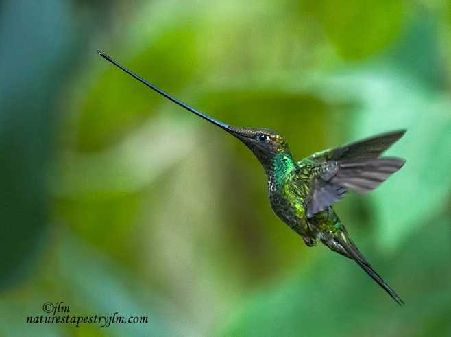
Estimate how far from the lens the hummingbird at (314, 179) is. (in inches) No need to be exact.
24 inches.
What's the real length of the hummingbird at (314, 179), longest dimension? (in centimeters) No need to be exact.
22 centimeters.
